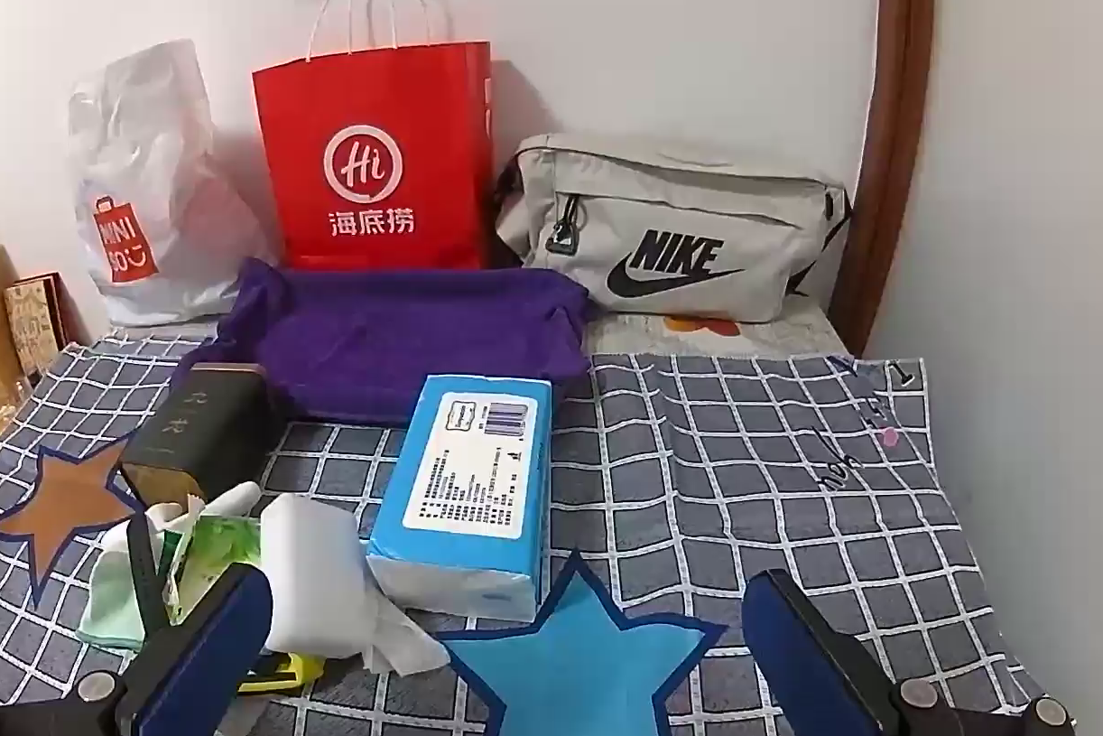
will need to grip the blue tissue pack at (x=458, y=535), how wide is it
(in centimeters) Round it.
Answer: My estimate is 9 centimeters.
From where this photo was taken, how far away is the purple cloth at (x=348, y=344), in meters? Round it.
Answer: Its depth is about 0.53 meters.
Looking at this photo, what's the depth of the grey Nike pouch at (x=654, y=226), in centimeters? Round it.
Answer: Estimated at 52 centimeters.
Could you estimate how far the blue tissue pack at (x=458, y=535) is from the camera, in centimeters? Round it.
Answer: It's roughly 29 centimeters from the lens.
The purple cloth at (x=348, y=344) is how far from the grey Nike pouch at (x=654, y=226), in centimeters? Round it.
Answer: Straight line: 32 centimeters.
